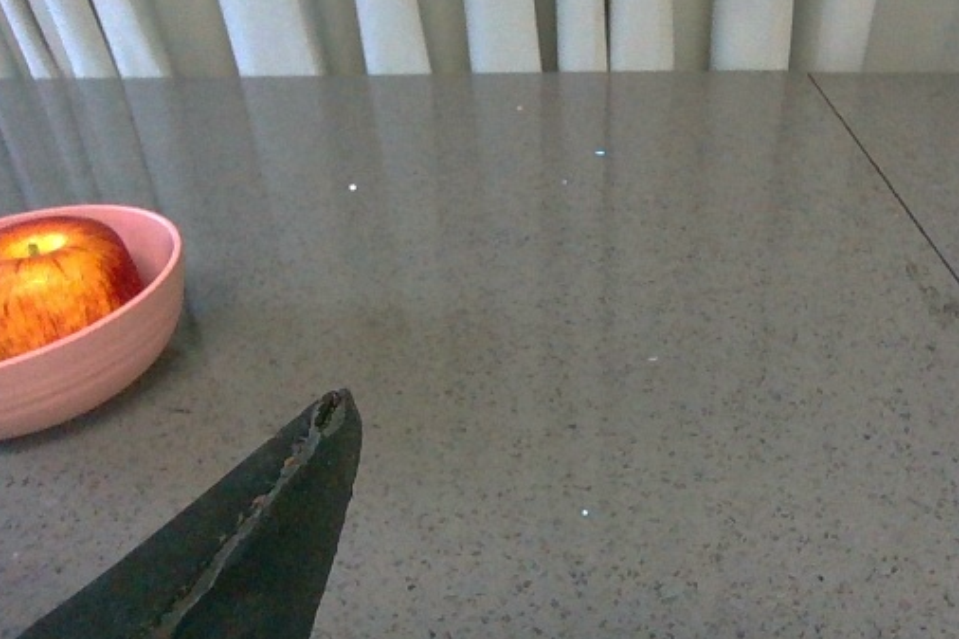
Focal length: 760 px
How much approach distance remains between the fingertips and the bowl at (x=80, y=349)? 156 millimeters
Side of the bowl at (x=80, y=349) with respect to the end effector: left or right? left
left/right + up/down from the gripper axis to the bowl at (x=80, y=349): left by 206 millimeters, then down by 116 millimeters
